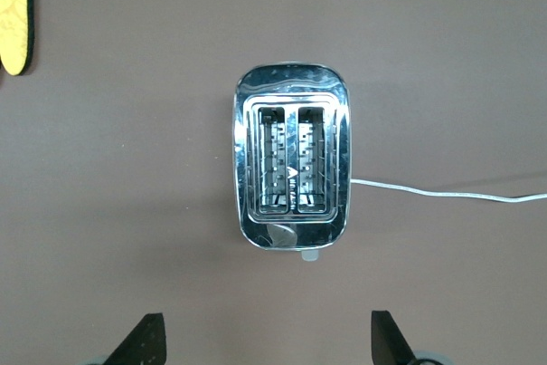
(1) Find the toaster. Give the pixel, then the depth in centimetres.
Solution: (291, 158), 46.2 cm
